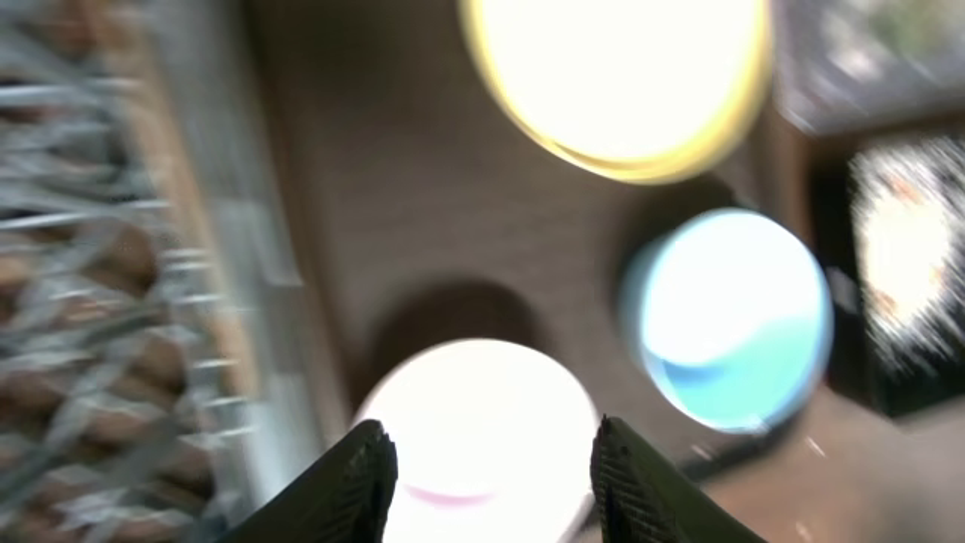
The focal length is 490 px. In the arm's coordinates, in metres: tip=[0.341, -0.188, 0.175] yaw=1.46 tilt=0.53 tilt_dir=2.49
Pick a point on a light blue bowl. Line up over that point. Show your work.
Light blue bowl: pixel (726, 299)
Where the gripper would land: (389, 331)
Error right in the picture ≈ 0.212 m
Error up in the picture ≈ 0.015 m
Picture right, in the arm's axes = (cos(yaw), sin(yaw)) = (cos(1.46), sin(1.46)) = (0.111, 0.994)
Picture up, in the arm's axes = (-sin(yaw), cos(yaw)) = (-0.994, 0.111)
Move = error right × picture right + error up × picture up = 0.212 × (0.111, 0.994) + 0.015 × (-0.994, 0.111) = (0.009, 0.212) m
New position = tip + move = (0.341, -0.188) + (0.009, 0.212) = (0.350, 0.024) m
Distance to move = √(0.009² + 0.212²) = 0.212 m
Lined up to begin with (within 0.02 m)? 0.212 ≥ 0.02, so no
